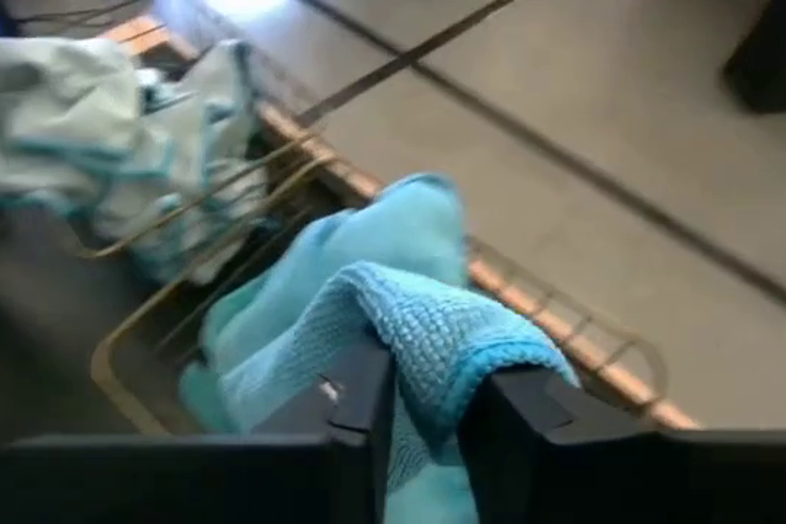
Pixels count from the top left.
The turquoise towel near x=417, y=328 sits 20 mm from the gripper's fingertips.
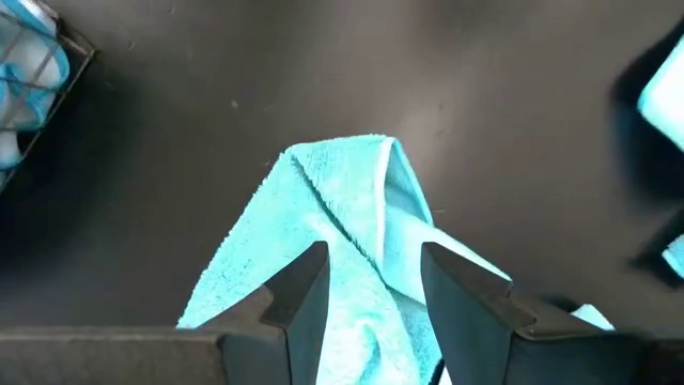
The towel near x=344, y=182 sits 105 mm from the gripper's fingertips.
